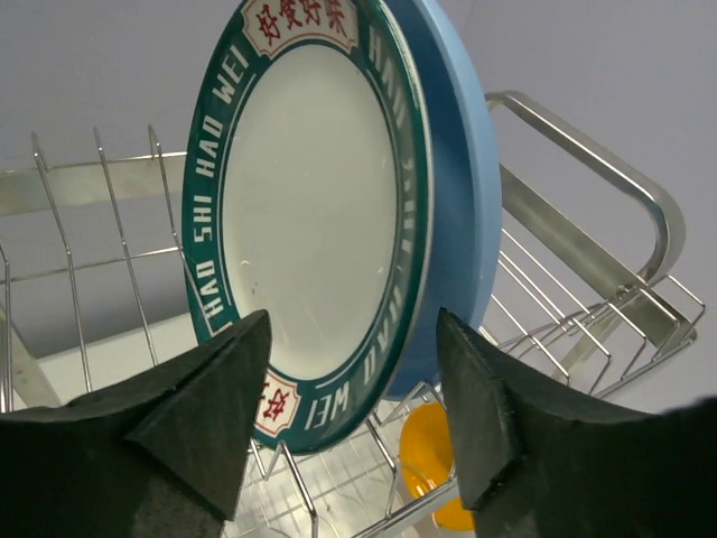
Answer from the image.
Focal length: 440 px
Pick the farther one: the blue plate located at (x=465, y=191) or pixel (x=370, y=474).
pixel (x=370, y=474)
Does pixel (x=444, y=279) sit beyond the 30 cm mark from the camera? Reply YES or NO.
NO
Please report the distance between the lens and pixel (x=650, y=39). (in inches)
about 17.0 in
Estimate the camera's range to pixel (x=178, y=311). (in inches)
about 26.3 in
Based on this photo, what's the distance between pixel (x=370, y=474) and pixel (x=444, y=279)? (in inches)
about 17.4 in
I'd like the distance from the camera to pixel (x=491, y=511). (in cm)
about 8.5 cm
